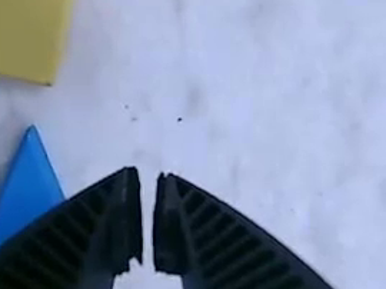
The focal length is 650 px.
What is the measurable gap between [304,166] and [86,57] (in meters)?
0.063

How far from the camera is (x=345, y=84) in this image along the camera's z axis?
0.550ft

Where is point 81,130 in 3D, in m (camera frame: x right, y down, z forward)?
(-0.029, -0.003, 0.167)

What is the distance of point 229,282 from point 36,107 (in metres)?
0.085

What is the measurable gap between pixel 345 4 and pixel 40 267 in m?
0.102

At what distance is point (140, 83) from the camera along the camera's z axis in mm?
165

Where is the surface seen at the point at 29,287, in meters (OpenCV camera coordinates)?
(-0.024, 0.021, 0.096)

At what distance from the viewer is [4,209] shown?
0.167 m

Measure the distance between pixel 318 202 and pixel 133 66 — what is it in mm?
60

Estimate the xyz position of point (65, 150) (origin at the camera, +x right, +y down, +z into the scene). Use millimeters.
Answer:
(-33, 2, 168)

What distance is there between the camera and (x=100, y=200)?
0.401ft

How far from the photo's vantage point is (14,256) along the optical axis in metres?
0.103

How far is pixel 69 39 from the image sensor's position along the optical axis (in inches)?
6.34

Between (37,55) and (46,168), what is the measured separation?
0.030m

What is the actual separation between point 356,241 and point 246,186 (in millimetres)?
33

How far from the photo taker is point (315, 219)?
0.176 m

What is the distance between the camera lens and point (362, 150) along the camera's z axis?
17.2 centimetres

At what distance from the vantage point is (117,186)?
0.412 ft
